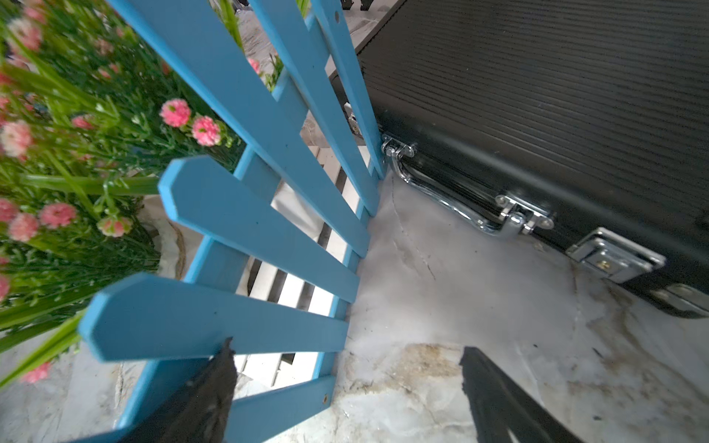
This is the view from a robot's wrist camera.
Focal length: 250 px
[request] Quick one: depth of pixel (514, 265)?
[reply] Pixel (514, 265) sits about 181mm away.
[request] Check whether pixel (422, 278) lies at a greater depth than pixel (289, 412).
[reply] Yes.
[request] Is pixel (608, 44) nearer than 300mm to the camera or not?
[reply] Yes.
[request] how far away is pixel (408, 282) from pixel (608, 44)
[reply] Straight line: 195mm.
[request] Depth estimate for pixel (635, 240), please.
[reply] 120mm or so.
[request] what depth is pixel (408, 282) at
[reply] I'd estimate 202mm.
